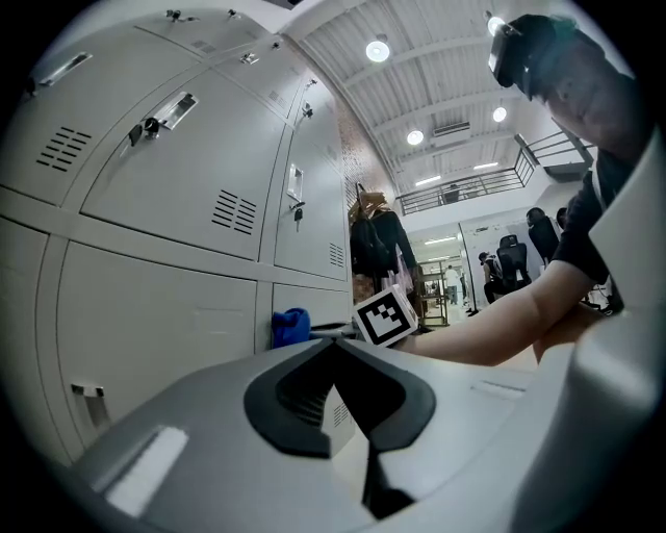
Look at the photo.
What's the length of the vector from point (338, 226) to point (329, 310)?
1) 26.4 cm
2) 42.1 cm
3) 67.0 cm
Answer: 1
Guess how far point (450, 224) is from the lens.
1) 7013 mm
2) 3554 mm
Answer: 2
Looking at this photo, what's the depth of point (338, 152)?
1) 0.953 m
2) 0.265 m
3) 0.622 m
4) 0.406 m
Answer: 3
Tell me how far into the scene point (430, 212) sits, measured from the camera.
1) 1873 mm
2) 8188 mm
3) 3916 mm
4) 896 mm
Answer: 3
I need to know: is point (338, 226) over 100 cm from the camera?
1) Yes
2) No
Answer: 2
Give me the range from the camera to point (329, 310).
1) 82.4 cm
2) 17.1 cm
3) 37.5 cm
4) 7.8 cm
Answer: 3
